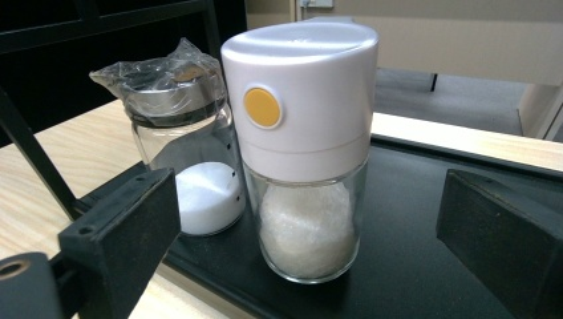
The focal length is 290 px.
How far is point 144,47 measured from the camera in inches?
36.41

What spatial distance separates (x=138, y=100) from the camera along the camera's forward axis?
143 millimetres

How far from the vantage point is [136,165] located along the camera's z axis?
0.274 metres

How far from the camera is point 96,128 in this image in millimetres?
373

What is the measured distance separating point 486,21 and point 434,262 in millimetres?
1378

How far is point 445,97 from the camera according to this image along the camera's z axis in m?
1.914

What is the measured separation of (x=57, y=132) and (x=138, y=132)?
29.8cm

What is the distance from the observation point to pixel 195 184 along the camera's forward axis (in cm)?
17.3

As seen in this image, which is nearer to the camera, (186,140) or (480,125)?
(186,140)

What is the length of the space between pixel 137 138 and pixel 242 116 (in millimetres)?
87

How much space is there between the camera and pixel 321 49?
95 mm

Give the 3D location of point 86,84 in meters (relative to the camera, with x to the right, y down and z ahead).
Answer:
(-0.531, -0.206, 0.784)

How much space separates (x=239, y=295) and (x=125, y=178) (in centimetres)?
16.3

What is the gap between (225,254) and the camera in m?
0.188

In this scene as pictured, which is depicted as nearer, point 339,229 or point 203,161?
point 339,229

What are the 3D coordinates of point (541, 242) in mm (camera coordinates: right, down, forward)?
(57, 18, 63)

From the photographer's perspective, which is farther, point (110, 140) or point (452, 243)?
point (110, 140)

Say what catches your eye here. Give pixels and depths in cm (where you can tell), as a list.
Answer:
- white-capped jar (303, 133): 10.0 cm
- glass jar (186, 153)
